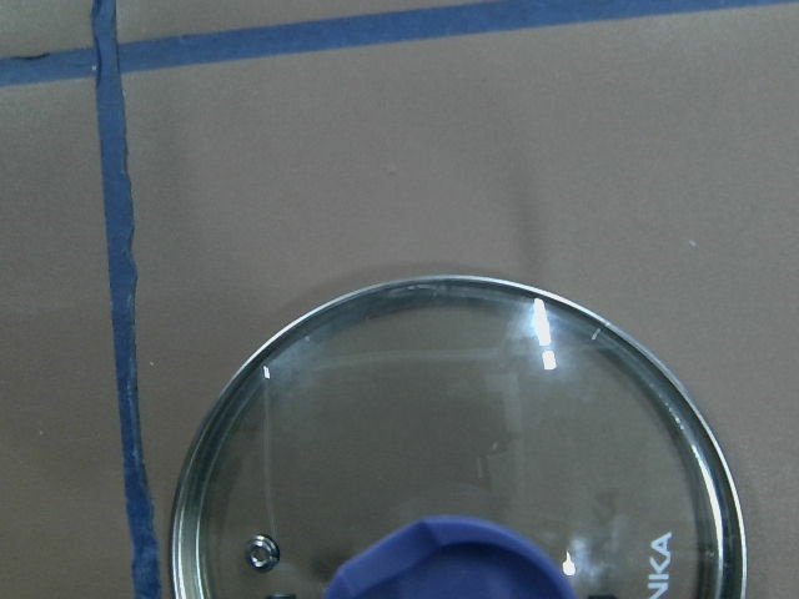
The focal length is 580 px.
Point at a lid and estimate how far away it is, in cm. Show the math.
Location: (453, 396)
Endpoints: (197, 438), (712, 438)
Size in the image = 712 - 197 = 515 px
True size: about 16.1 cm
Distance = focal length * true size / size in the image = 580 * 16.1 / 515 = 18.1 cm
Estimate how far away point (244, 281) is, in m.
0.19
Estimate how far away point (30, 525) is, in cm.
19.3
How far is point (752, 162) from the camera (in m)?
0.18
